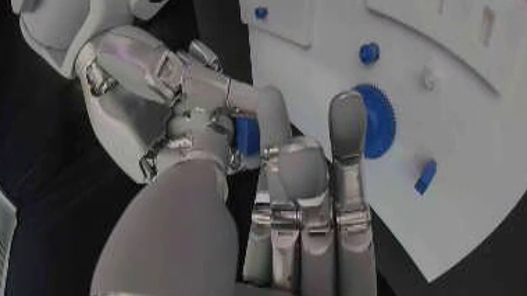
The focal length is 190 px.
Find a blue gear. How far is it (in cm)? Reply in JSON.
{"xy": [381, 128], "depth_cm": 13.6}
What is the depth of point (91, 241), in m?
0.72
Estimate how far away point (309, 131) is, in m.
0.26
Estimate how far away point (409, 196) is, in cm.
13.8
